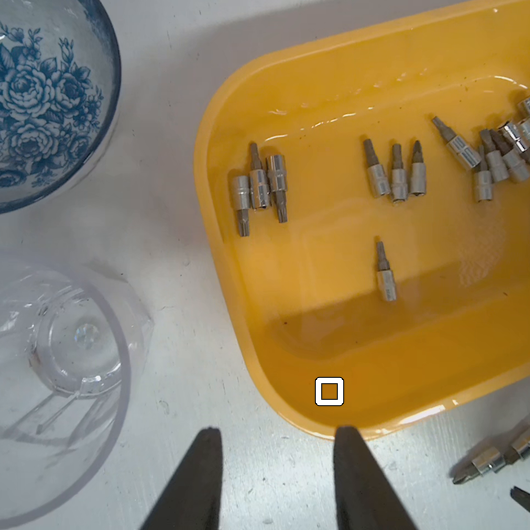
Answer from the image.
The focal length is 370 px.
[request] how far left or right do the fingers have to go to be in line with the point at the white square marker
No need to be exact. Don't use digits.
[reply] Four centimetres right
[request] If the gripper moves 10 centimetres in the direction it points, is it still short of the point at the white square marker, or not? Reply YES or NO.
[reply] NO
